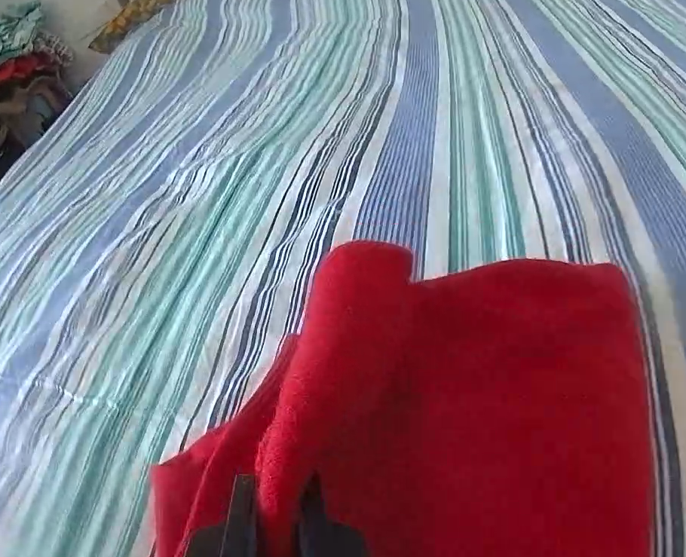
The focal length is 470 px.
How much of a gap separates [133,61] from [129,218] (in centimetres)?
86.8

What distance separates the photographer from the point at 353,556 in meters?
0.08

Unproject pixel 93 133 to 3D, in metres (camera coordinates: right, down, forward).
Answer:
(-0.531, -0.347, 0.890)

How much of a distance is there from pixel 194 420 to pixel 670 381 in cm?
25.8

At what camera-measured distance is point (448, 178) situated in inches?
13.82

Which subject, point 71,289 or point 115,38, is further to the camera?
point 115,38

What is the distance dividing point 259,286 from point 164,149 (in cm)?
41.7

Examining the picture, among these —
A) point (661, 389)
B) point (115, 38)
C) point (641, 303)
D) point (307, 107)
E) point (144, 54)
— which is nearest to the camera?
point (661, 389)

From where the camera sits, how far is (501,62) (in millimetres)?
565

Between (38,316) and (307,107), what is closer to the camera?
(38,316)

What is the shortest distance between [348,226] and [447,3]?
743mm

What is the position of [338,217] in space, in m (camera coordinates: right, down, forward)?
(-0.002, -0.046, 0.348)

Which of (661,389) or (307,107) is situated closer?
(661,389)

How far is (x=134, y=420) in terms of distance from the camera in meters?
0.26

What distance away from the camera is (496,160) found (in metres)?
0.35

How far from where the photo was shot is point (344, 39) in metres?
0.79

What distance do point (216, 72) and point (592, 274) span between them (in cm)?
90.0

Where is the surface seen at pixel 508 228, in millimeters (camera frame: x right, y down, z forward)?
(107, -35, 286)

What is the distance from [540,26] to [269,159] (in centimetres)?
54.6

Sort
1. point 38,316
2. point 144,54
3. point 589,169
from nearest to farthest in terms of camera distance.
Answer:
point 589,169 → point 38,316 → point 144,54

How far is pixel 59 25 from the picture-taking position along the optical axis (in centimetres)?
152.1

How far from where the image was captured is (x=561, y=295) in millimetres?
198

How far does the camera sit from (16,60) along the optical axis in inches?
55.41
